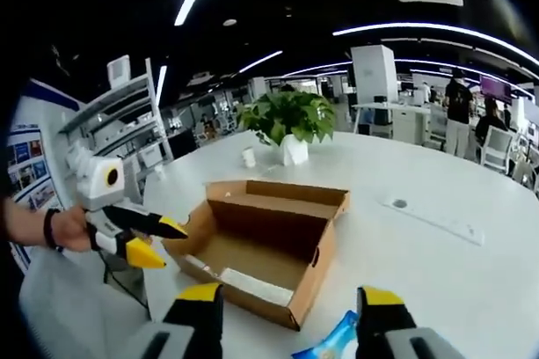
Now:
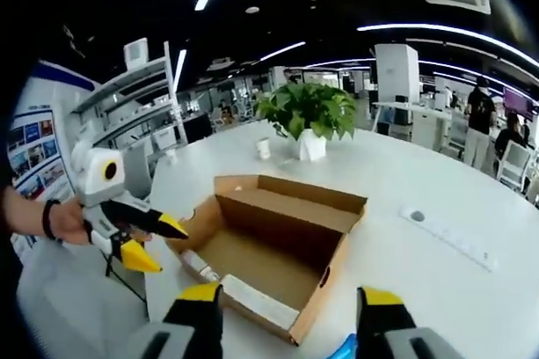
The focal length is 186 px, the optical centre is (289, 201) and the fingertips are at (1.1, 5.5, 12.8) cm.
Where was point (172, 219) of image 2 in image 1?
[172, 221]
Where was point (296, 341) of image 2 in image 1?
[296, 320]
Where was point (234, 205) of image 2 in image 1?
[225, 207]
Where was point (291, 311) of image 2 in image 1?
[287, 290]
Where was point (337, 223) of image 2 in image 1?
[321, 213]
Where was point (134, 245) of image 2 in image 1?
[139, 242]
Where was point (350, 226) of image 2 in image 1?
[333, 213]
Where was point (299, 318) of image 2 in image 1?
[295, 295]
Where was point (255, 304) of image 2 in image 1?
[253, 288]
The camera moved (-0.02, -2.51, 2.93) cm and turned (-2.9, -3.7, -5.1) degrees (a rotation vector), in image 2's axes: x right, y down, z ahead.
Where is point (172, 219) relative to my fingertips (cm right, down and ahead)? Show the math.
Same point in image 1: (172, 221)
Lens distortion: too large to triangulate
Depth ≈ 22.5 cm
Right of the camera ≈ -16.5 cm
Down from the camera ≈ 2.6 cm
From the fingertips = (right, down, depth) - fingertips = (-16.5, 2.6, 22.5) - (1.1, 5.5, 12.8) = (-17.6, -2.9, 9.7) cm
If I closed now, would that point be between the fingertips? no
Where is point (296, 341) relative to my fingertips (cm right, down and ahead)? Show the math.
Same point in image 1: (296, 320)
Lens distortion: too large to triangulate
Depth ≈ 17.0 cm
Right of the camera ≈ 0.8 cm
Down from the camera ≈ 16.3 cm
From the fingertips = (right, down, depth) - fingertips = (0.8, 16.3, 17.0) - (1.1, 5.5, 12.8) = (-0.3, 10.8, 4.2) cm
If I closed now, would that point be between the fingertips? no
